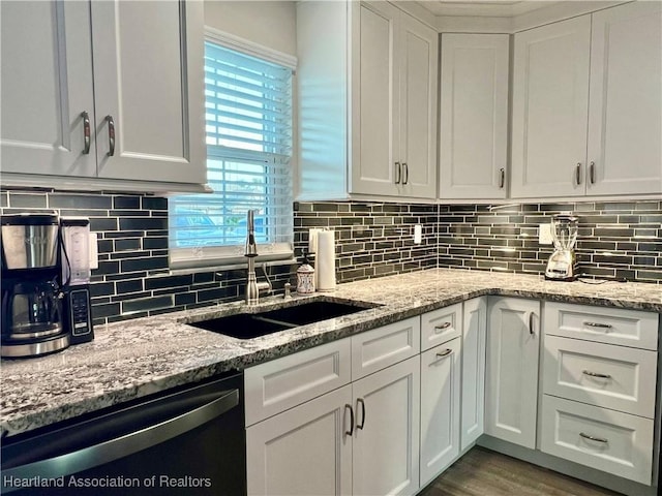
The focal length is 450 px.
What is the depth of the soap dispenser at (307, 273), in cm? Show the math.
Edge pixels: (305, 252), (305, 294)
True size ≈ 20.2 cm
Size in pixels = 294 - 252 = 42 px
Distance = focal length * true size / size in pixels = 450 * 20.2 / 42 = 216.4 cm
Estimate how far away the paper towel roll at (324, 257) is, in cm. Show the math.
Edge pixels: (324, 230), (326, 291)
True size ≈ 30.4 cm
Size in pixels = sqrt((326 - 324)^2 + (291 - 230)^2) = 61 px
Distance = focal length * true size / size in pixels = 450 * 30.4 / 61 = 224.3 cm
